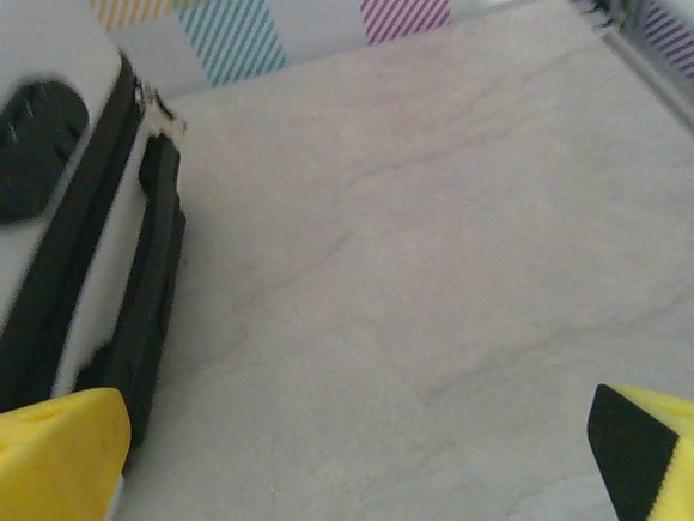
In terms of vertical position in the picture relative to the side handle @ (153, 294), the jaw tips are further down.
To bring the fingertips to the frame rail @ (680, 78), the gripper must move 266 millimetres to the right, 19 millimetres up and 332 millimetres forward.
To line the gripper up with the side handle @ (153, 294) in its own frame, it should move 108 millimetres to the left and 67 millimetres down.
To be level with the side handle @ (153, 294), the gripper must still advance 144 millimetres.
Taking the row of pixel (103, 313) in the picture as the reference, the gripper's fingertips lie below it.
